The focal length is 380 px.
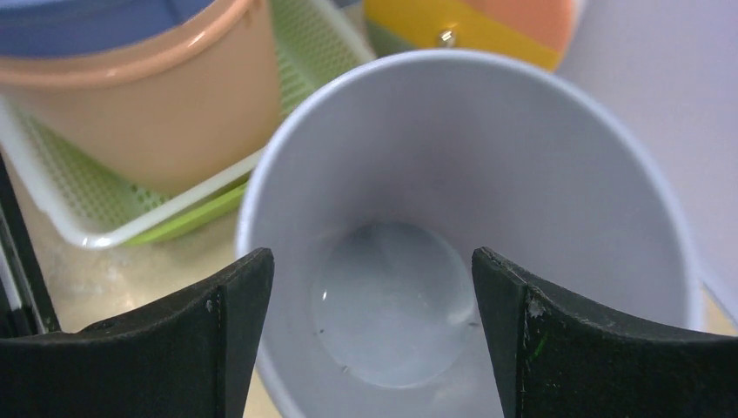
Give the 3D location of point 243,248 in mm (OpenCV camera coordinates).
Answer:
(-64, 17, 180)

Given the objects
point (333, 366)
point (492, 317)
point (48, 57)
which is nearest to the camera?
point (492, 317)

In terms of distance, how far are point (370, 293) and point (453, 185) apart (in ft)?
0.549

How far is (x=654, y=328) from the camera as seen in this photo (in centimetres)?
7.0

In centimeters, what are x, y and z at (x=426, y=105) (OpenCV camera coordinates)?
(3.5, -7.5, 25.9)

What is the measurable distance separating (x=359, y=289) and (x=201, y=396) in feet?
1.177

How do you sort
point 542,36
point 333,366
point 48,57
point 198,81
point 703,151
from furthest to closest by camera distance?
point 703,151 > point 333,366 > point 542,36 > point 198,81 > point 48,57

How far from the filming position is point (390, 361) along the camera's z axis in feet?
1.382

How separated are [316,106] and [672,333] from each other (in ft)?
0.615

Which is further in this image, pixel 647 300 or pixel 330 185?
pixel 330 185

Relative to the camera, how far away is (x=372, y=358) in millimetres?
420

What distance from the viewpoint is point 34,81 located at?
21.6cm

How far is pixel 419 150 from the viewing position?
31.4cm

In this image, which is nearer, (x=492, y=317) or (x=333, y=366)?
(x=492, y=317)

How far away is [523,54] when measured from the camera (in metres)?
0.380

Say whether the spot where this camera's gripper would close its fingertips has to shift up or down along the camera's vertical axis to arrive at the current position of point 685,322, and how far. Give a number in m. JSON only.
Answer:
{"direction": "down", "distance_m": 0.041}

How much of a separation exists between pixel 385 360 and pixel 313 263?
0.136m

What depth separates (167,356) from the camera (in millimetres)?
73

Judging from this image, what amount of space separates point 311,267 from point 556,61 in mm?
341

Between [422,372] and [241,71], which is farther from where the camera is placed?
[422,372]

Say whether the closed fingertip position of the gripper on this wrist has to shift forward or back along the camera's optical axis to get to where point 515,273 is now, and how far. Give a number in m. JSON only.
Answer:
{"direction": "back", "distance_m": 0.040}

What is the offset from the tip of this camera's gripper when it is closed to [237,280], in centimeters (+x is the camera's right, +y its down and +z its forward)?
(-3.9, 0.3, -4.1)

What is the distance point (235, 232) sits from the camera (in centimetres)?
44.6

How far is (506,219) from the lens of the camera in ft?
1.143

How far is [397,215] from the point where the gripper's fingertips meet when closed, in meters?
0.316

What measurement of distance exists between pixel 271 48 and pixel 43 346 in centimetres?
34.3

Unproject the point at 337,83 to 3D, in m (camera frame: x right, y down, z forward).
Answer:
(-0.023, -0.077, 0.220)
